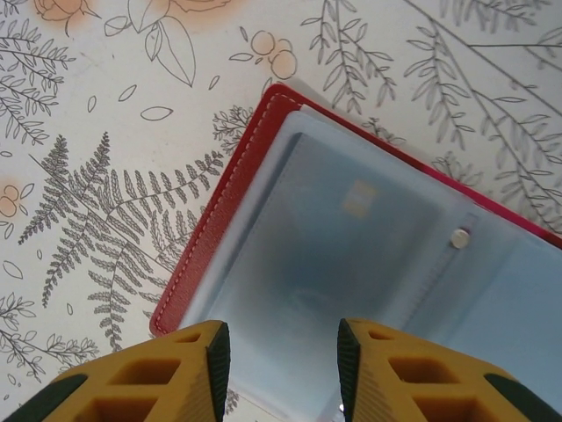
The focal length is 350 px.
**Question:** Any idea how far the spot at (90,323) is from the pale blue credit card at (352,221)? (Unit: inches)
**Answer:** approx 4.6 inches

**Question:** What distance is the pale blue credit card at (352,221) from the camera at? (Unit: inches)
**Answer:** Its depth is about 4.5 inches.

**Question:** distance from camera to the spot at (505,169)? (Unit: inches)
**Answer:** Maybe 4.5 inches.

